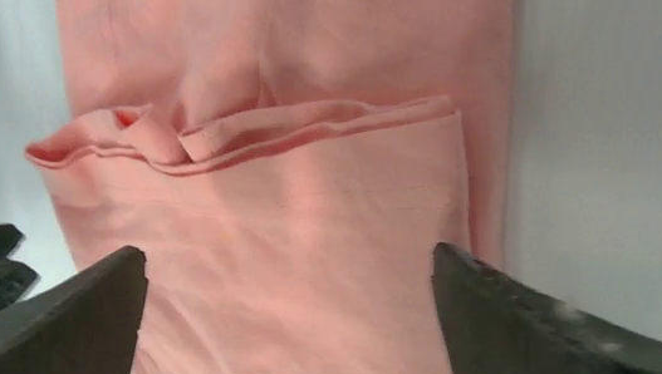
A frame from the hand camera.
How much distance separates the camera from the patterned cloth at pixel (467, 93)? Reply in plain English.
No patterned cloth in view, so I can't say.

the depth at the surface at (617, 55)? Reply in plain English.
I'd say 144 mm.

